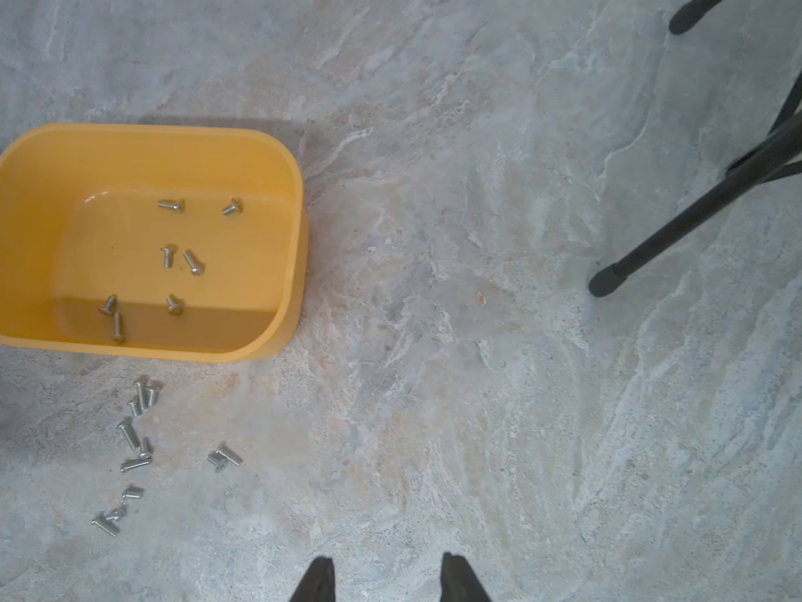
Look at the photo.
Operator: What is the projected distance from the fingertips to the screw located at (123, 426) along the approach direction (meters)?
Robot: 0.197
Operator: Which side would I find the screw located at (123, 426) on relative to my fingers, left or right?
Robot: left
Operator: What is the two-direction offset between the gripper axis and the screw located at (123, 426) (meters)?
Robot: 0.224 left, then 0.104 down
